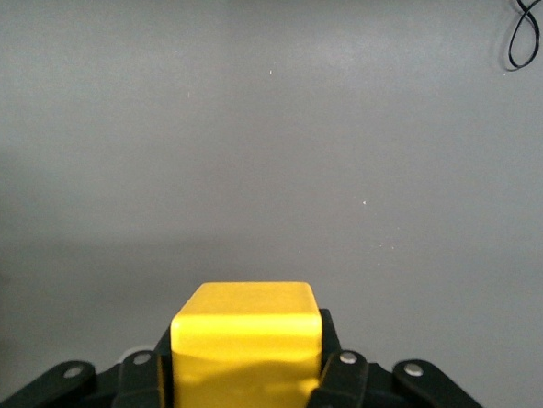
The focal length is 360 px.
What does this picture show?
A yellow block sits between black gripper parts with silver screws at the bottom, in front of a plain grey surface with a looped black cord at the top right.
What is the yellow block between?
The black gripper parts
Checking: how far is the spot at 205,384 from my camera right now? In meters, please.
Looks like 0.116 m.
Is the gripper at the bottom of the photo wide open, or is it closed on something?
It looks closed on a yellow block.
